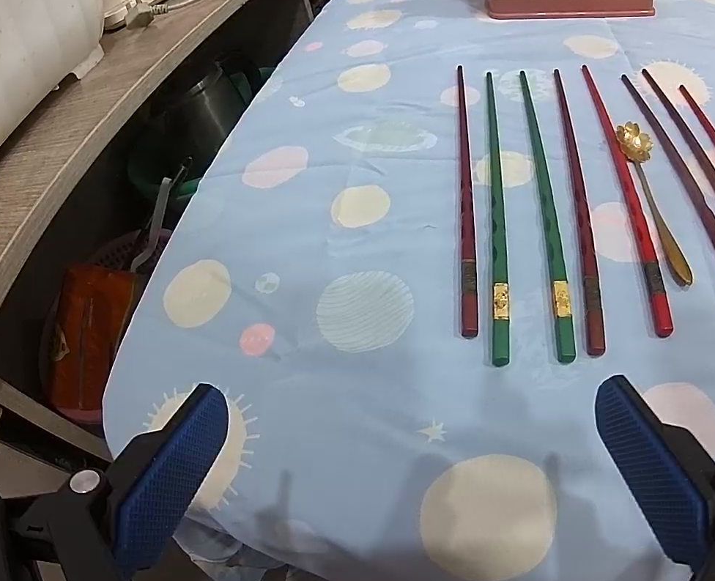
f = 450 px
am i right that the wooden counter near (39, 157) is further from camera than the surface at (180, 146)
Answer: no
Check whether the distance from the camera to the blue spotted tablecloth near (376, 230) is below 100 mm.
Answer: no
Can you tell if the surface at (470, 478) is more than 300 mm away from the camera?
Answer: no
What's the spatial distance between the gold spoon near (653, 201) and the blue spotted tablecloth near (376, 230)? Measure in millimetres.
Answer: 160 mm
